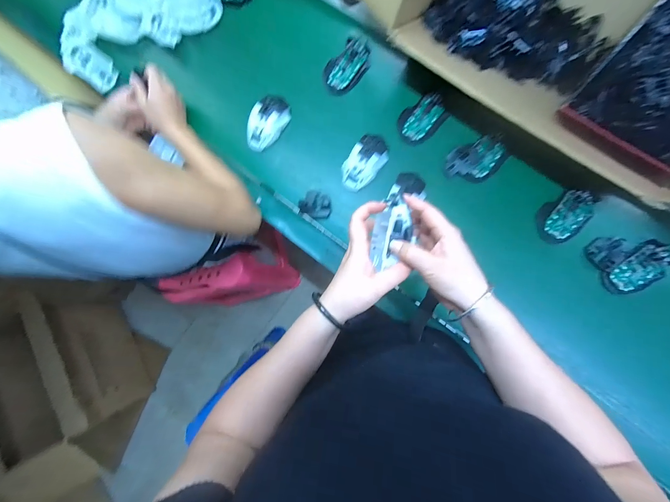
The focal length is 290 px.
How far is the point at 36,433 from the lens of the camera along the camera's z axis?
1.212 metres

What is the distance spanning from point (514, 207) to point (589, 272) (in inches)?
6.72

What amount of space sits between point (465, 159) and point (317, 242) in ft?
1.075

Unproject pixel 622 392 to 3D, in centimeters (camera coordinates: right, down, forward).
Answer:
(50.2, 24.8, 50.2)

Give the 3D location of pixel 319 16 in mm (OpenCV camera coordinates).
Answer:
(-35, -528, 647)

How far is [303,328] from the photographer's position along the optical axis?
326mm

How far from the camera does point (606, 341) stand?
0.513m

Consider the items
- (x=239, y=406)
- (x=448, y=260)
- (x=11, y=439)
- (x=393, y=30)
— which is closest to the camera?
(x=448, y=260)

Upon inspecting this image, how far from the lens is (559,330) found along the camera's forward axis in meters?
0.523

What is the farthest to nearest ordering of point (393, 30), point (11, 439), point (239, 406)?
point (11, 439) → point (393, 30) → point (239, 406)

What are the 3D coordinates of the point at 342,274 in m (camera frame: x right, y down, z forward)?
(0.009, 0.027, 0.326)

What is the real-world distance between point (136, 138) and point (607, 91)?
34.01 inches

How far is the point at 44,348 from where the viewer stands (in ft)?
3.341

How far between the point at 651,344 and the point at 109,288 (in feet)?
5.479

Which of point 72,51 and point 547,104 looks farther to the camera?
point 72,51

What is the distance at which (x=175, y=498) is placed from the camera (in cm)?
21.1

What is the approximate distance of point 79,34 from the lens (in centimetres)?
63.4

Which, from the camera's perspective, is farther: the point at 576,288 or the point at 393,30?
the point at 576,288

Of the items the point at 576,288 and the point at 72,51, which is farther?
the point at 72,51

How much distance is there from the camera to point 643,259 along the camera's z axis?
0.503 m

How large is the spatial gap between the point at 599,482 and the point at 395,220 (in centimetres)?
24.7

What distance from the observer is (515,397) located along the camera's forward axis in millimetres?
289
